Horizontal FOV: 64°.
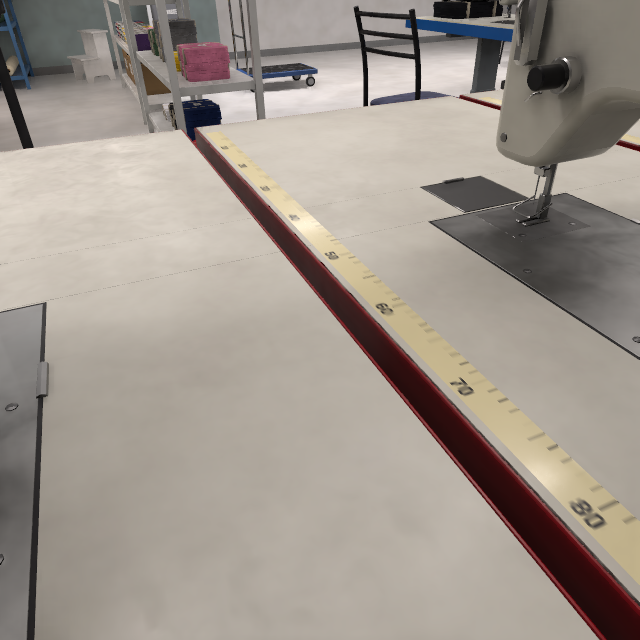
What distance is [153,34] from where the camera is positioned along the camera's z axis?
329.0 cm

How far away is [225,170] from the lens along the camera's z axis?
738 millimetres

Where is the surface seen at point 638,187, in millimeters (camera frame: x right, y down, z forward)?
(371, -154, 600)

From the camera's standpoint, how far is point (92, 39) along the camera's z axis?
5.978 meters

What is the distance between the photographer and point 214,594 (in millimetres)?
219

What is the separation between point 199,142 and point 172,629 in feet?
2.650

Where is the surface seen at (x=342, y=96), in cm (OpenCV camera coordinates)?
(21.1, -210.0, 484.2)

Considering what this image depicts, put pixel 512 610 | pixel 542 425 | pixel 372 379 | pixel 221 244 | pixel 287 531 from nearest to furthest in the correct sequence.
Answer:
1. pixel 512 610
2. pixel 287 531
3. pixel 542 425
4. pixel 372 379
5. pixel 221 244

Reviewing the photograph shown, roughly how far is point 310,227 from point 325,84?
17.698ft

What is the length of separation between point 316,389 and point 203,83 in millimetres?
2501

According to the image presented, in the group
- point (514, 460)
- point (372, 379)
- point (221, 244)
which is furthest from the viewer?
point (221, 244)

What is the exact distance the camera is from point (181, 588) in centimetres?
22.2

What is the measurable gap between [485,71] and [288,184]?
2.590m

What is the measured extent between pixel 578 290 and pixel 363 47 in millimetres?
2228

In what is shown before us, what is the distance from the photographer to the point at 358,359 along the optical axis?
349 mm

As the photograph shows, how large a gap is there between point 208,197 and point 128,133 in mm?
3773

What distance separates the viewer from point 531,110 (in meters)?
0.440

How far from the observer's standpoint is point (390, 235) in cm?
51.0

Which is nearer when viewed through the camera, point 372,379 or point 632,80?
point 372,379

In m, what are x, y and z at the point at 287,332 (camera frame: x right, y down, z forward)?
(-0.024, 0.009, 0.377)

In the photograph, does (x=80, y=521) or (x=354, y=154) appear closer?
(x=80, y=521)

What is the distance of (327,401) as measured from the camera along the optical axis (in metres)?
0.315

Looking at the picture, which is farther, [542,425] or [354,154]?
[354,154]
